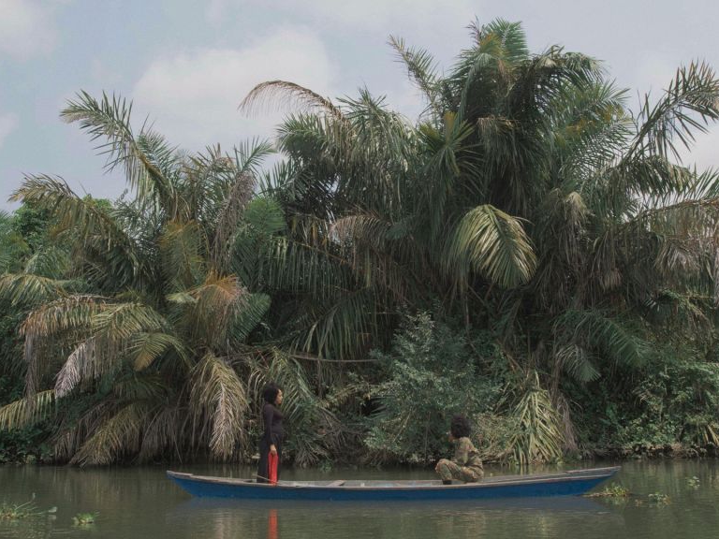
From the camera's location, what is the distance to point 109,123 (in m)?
16.1

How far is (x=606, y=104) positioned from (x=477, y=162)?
3.23m

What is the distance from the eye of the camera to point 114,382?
15591 millimetres

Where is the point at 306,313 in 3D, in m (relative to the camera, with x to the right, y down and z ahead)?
(-1.04, 0.86, 17.12)

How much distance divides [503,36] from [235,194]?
590 cm

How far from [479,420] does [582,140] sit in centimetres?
581

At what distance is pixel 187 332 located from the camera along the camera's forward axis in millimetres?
15409

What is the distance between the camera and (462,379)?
15055mm

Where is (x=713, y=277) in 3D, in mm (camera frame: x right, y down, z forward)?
(6085, 136, 14941)

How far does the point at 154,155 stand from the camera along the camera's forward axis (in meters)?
17.5

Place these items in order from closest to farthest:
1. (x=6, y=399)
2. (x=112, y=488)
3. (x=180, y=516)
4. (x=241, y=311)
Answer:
(x=180, y=516)
(x=112, y=488)
(x=241, y=311)
(x=6, y=399)

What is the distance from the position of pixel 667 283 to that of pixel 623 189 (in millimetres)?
1947

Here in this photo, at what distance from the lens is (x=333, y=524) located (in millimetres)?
8835

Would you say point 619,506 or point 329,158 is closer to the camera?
point 619,506

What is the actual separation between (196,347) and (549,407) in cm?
631

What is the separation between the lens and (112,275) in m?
16.8

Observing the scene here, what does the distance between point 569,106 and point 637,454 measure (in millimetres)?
6722

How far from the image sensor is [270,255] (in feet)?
54.5

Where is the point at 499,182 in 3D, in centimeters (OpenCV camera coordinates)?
(263, -164, 1632)

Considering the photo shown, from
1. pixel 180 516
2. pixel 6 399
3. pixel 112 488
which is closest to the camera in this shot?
pixel 180 516

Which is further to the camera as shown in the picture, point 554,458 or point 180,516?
point 554,458

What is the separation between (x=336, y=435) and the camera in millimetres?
15827
